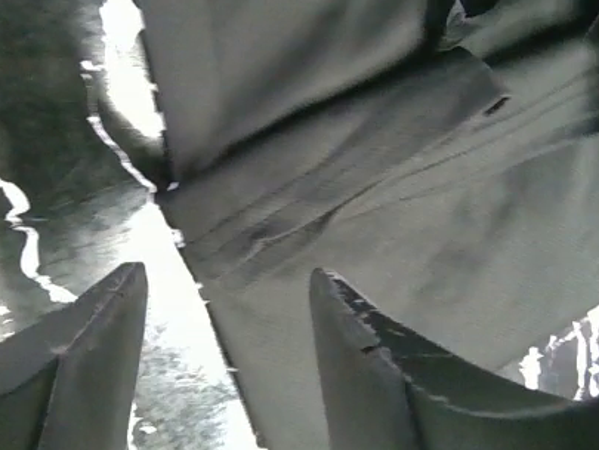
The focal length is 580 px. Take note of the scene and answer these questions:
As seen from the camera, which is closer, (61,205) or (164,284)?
(61,205)

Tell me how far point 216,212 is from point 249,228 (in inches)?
0.48

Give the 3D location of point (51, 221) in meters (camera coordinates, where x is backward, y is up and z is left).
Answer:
(-0.177, 0.001, 0.079)

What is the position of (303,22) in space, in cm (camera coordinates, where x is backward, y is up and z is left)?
(-19.6, 6.9, -0.1)

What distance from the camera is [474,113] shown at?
0.202 meters

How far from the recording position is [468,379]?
8.5 centimetres

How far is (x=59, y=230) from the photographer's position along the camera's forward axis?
179 millimetres

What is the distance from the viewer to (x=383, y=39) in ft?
0.697

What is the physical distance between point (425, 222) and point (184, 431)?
12.9 cm

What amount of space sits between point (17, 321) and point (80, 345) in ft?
0.360

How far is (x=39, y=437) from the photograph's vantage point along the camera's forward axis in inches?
2.63

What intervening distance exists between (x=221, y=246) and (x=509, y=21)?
13.6 centimetres

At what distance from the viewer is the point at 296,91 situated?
0.202 metres

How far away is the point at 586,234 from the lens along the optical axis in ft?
0.955

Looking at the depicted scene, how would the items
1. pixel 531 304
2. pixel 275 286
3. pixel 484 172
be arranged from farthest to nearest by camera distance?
1. pixel 531 304
2. pixel 484 172
3. pixel 275 286

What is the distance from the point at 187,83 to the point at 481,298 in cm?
16.4

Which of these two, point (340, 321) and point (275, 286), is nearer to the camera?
point (340, 321)

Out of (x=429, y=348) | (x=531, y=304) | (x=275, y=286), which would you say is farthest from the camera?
(x=531, y=304)

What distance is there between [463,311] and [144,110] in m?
0.166

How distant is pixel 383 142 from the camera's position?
0.199 metres

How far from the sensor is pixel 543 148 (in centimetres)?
26.0

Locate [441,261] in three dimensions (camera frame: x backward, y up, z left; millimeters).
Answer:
(-255, -15, -60)

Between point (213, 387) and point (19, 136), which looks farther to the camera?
point (213, 387)
